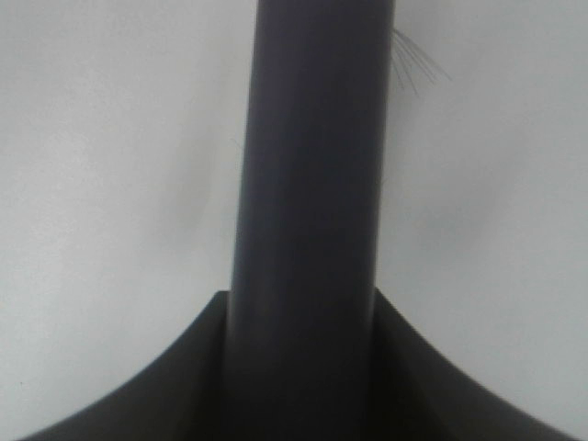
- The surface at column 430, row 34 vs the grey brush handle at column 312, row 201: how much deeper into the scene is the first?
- It's 0.132 meters deeper.
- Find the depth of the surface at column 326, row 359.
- That's 0.084 meters.
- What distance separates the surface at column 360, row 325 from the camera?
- 0.090 meters from the camera.
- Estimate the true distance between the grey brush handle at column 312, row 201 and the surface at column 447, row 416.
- approx 0.041 meters
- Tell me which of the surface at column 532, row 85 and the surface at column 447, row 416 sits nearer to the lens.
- Going with the surface at column 447, row 416.
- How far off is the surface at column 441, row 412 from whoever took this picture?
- The depth is 0.067 meters.
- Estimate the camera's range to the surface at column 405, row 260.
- I'd say 0.238 meters.
